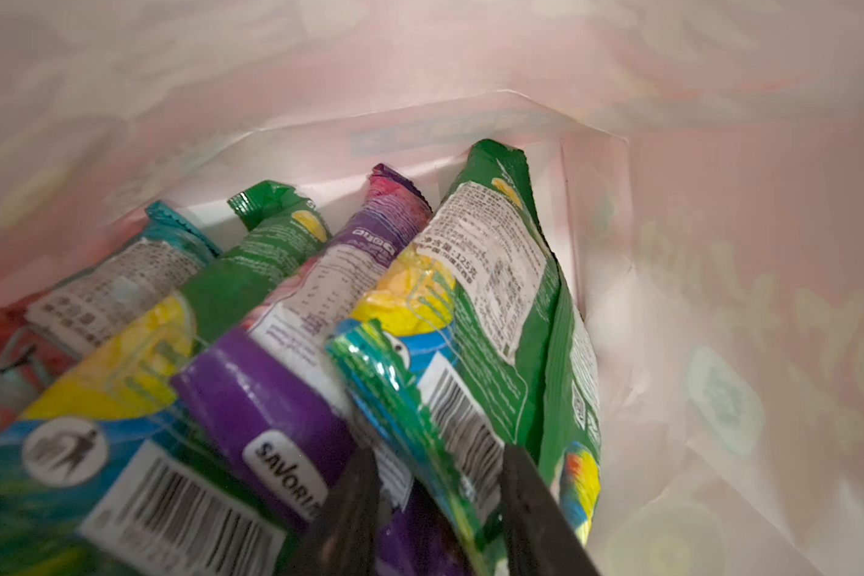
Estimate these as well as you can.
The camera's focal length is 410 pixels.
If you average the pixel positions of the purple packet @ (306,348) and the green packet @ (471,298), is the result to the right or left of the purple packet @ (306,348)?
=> right
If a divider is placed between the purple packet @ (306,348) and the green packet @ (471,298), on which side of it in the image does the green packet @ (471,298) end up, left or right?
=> right
